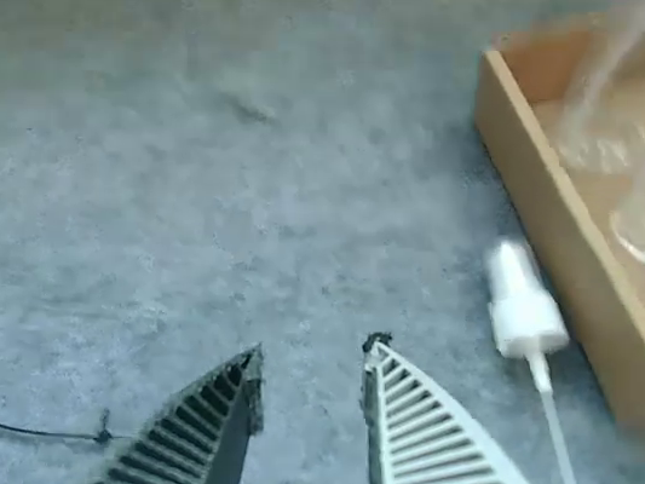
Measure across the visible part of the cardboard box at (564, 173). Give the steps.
Real size ≈ 15.2 cm
Opposite edges: (530, 33), (626, 424)
Apparent size = sqrt((626 - 530)^2 + (424 - 33)^2) = 403 px
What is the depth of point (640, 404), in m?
0.17
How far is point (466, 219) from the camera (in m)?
0.23
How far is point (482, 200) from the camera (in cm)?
23.5
